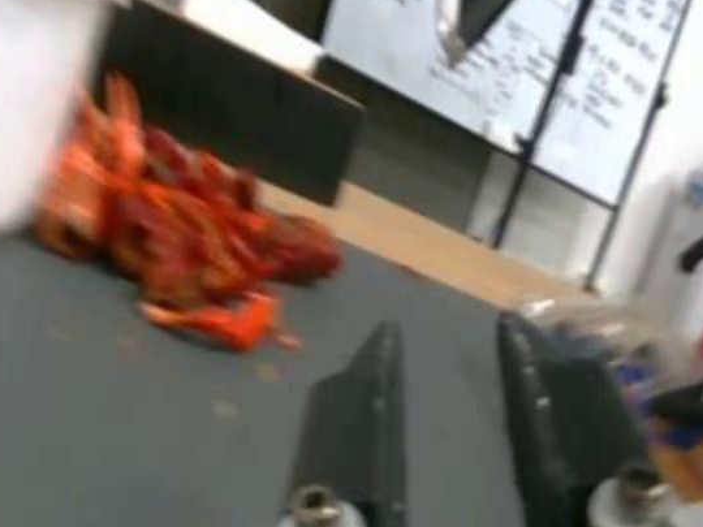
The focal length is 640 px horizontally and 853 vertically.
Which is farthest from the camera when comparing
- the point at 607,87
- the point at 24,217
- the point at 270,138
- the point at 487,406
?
the point at 607,87

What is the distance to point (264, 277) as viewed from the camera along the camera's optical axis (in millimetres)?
380

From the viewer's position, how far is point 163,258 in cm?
29.4

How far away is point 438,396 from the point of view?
13.55 inches

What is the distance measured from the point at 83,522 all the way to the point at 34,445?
0.099 ft

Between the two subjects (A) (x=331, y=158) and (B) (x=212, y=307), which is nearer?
(B) (x=212, y=307)

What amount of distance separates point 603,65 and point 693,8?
1.634ft

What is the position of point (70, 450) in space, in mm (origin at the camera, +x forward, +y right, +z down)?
(196, -85, 43)

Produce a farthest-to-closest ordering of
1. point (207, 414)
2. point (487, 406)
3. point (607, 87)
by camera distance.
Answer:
point (607, 87), point (487, 406), point (207, 414)

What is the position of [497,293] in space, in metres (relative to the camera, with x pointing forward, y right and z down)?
(0.609, 0.144, 0.022)

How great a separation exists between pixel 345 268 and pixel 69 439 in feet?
0.918

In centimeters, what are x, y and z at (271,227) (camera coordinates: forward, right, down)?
(38.4, -4.7, -1.6)

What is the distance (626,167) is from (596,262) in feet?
1.263

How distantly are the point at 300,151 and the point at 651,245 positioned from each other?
2.881 metres

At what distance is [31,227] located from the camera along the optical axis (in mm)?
306

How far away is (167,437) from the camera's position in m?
0.220

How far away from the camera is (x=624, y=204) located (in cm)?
291.9

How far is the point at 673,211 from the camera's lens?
2.983m

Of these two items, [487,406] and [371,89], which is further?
[371,89]

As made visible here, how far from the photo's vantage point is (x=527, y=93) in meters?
2.658

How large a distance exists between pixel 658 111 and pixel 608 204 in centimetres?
37.1

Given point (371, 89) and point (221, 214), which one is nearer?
point (221, 214)

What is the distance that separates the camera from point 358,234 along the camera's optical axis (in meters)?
0.572
